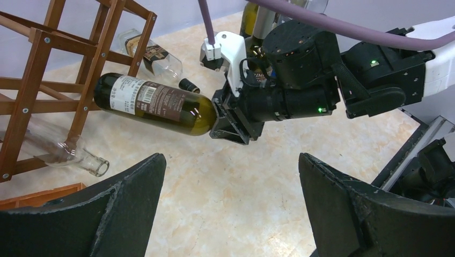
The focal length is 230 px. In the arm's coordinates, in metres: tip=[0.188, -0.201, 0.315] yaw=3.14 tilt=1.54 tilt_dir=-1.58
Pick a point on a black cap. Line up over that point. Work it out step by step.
Black cap: pixel (184, 83)
Where the gripper would land: (212, 252)
Offset right in the image ≈ -0.088 m
Offset up in the image ≈ 0.348 m
Image right, in the arm's axes = (cos(yaw), sin(yaw)) = (cos(3.14), sin(3.14)) = (-1.000, 0.002)
Image up, in the arm's axes = (-sin(yaw), cos(yaw)) = (-0.002, -1.000)
Move = offset right × image right + offset up × image up = -0.088 × (-1.000, 0.002) + 0.348 × (-0.002, -1.000) = (0.087, -0.348) m
New position = tip + move = (0.188, -0.201) + (0.087, -0.348) = (0.275, -0.549) m
Length of the move = √(0.087² + (-0.348)²) = 0.359 m
Lined up before the move (within 0.02 m)? 0.359 ≥ 0.02, so no
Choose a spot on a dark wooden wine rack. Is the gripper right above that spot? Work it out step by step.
Dark wooden wine rack: pixel (48, 38)
Where the gripper would land: (212, 252)
Offset right in the image ≈ -0.244 m
Offset up in the image ≈ 0.211 m
Image right, in the arm's axes = (cos(yaw), sin(yaw)) = (cos(3.14), sin(3.14)) = (-1.000, 0.002)
Image up, in the arm's axes = (-sin(yaw), cos(yaw)) = (-0.002, -1.000)
Move = offset right × image right + offset up × image up = -0.244 × (-1.000, 0.002) + 0.211 × (-0.002, -1.000) = (0.244, -0.211) m
New position = tip + move = (0.188, -0.201) + (0.244, -0.211) = (0.432, -0.412) m
Length of the move = √(0.244² + (-0.211)²) = 0.323 m
Lined up (within 0.02 m)? 0.323 ≥ 0.02, so no
